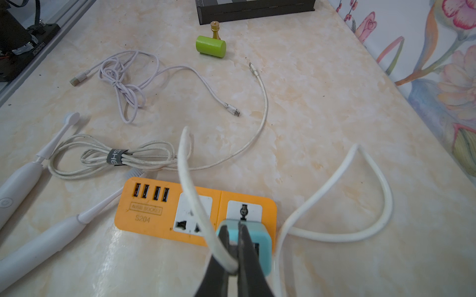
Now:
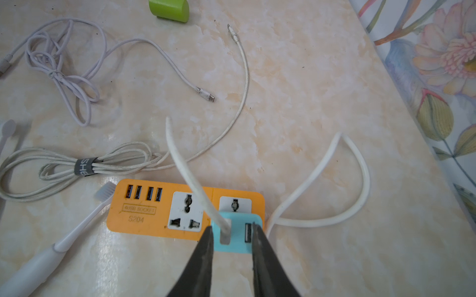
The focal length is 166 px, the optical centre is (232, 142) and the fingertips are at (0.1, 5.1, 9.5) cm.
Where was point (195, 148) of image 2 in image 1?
[217, 153]
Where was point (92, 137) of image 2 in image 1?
[131, 133]
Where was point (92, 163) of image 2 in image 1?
[122, 154]
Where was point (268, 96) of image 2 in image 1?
[289, 116]
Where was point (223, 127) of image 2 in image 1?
[246, 138]
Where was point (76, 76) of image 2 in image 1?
[132, 85]
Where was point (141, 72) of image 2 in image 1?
[181, 89]
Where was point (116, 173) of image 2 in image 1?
[139, 166]
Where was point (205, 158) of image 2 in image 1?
[226, 162]
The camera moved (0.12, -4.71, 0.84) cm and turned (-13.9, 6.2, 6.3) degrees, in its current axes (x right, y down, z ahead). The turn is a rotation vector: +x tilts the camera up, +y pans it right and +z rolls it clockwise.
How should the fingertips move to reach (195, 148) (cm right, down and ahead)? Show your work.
Same point in image 1: (217, 153)
Lens distortion: small
Corrected for the turn = (217, 153) rotated by (13.9, -6.2, -6.3) degrees = (197, 115)
Shift in y = 115 - 148 = -33 px
Pixels from centre = 115 - 142 = -27 px
Depth = (focal length * move down - pixels from centre * move ahead) / shift = (166 * (-4.71) - (-27) * 0.84) / (-33) = (-781.86 - (-22.68)) / (-33) = -759.18 / (-33) = 23.0 cm
Right of the camera = (x - centre x) * depth / focal length = (195 - 232) * 23.0 / 166 = -5.1 cm
Down from the camera = (y - centre y) * depth / focal length = (148 - 142) * 23.0 / 166 = 0.8 cm
From the fingertips = (right, down, depth) - fingertips = (-5.1, 0.8, 23.0) - (0.1, 5.1, 9.5) = (-5.2, -4.3, 13.5) cm
If I closed now, would that point be between the fingertips? no
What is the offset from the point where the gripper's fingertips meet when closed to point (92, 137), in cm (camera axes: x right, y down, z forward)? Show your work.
Same point in image 1: (131, 133)
Lens distortion: small
Corrected for the turn = (131, 133) rotated by (13.9, -6.2, -6.3) degrees = (97, 103)
Shift in y = 103 - 137 = -34 px
Pixels from centre = 103 - 142 = -39 px
Depth = (focal length * move down - pixels from centre * move ahead) / shift = (166 * (-4.71) - (-39) * 0.84) / (-34) = (-781.86 - (-32.76)) / (-34) = -749.1 / (-34) = 22.0 cm
Right of the camera = (x - centre x) * depth / focal length = (92 - 232) * 22.0 / 166 = -18.6 cm
Down from the camera = (y - centre y) * depth / focal length = (137 - 142) * 22.0 / 166 = -0.7 cm
From the fingertips = (right, down, depth) - fingertips = (-18.6, -0.7, 22.0) - (0.1, 5.1, 9.5) = (-18.7, -5.8, 12.5) cm
If I closed now, would that point be between the fingertips? no
